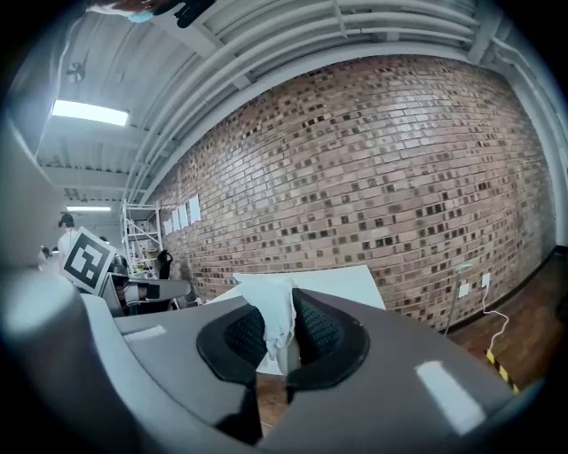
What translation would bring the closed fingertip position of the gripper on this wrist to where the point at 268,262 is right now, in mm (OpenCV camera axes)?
(-121, 244, 886)

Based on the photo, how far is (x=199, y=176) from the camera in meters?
1.33

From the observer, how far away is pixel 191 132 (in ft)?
4.74

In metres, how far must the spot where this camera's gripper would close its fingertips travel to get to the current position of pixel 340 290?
0.53

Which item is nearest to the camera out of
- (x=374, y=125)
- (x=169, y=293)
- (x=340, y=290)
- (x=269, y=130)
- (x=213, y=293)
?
(x=169, y=293)

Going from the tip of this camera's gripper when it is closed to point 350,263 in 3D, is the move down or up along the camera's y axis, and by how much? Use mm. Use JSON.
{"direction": "down", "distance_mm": 193}

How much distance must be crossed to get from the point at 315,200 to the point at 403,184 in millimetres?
554

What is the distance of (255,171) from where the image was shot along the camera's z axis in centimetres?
101.9

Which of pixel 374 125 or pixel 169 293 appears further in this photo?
pixel 374 125

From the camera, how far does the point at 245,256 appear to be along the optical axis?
1.08m

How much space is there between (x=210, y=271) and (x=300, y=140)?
150.0 centimetres

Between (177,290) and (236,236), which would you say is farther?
(236,236)

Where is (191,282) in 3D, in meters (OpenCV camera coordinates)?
(-1.253, 0.780, 1.488)

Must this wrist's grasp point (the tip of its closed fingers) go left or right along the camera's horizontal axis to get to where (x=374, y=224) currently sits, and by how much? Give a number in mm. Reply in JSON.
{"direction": "right", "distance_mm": 533}

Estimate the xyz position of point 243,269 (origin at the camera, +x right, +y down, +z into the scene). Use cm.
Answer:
(-35.9, 39.0, 109.5)

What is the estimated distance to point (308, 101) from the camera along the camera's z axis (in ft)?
2.71

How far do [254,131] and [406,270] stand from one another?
1.54 metres

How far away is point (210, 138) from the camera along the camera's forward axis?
1.27 meters

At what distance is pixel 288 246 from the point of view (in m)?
0.92

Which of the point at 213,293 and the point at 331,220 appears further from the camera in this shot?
the point at 213,293

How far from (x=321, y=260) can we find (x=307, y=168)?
618 mm

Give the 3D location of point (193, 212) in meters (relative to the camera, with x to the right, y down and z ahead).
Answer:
(-1.063, -0.137, 1.380)

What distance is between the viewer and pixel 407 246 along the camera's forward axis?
61.8 cm

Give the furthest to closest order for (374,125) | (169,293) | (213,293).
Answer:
1. (213,293)
2. (374,125)
3. (169,293)

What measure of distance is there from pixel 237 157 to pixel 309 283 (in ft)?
3.79

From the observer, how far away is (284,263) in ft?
3.08

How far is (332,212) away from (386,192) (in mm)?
349
